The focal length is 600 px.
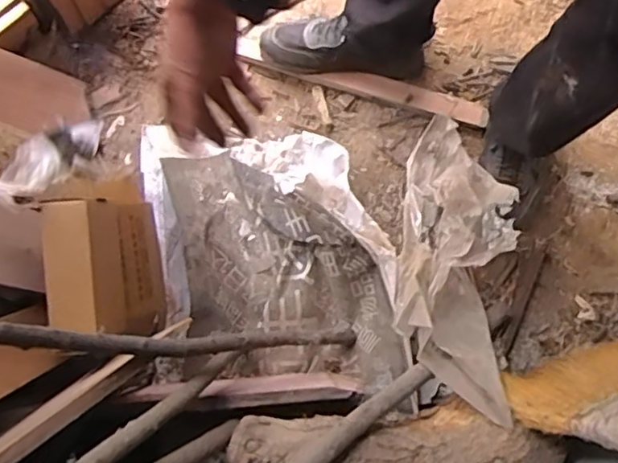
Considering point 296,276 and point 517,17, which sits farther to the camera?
point 517,17

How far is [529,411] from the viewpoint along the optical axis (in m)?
0.723

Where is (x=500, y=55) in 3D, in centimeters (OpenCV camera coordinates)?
(34.4, -31.9, 109.7)

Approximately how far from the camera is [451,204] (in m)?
0.820

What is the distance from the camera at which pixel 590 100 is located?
726mm

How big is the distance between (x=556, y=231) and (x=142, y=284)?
0.664 m

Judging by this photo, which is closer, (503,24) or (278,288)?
(278,288)

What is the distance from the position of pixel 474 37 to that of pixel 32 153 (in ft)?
2.670

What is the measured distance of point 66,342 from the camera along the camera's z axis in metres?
0.515

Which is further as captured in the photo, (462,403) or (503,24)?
(503,24)

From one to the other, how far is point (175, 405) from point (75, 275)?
0.592 feet

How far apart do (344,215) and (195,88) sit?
466 millimetres

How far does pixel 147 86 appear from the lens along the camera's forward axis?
1049mm

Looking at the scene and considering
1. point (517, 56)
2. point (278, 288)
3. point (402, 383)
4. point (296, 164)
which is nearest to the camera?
point (402, 383)

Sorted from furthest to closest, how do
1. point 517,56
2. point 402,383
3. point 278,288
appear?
point 517,56, point 278,288, point 402,383

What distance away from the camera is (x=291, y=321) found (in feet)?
2.924

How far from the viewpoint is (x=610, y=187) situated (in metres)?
1.023

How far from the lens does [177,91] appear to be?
53.2cm

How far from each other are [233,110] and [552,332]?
2.019 ft

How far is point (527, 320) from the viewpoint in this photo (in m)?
0.954

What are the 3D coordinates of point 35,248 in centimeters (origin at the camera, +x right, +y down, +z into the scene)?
(-32.3, 2.0, 69.3)

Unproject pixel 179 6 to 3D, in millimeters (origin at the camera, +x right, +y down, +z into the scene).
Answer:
(-102, -176, 466)

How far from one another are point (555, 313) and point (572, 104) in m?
0.359
